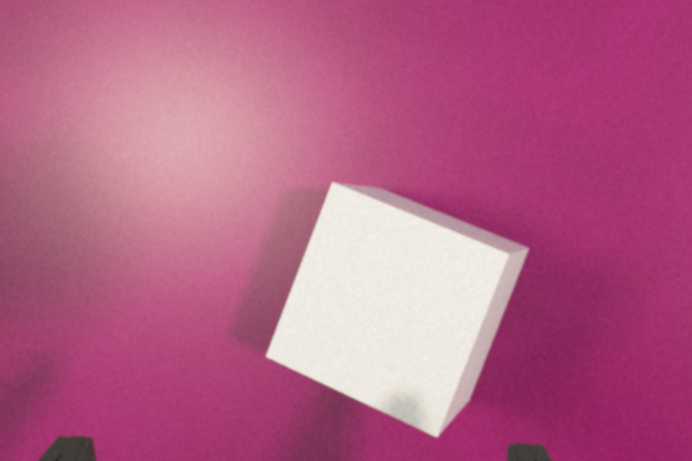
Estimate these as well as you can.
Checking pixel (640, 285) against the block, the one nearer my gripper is the block.
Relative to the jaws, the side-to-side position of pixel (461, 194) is 2.7 cm right.
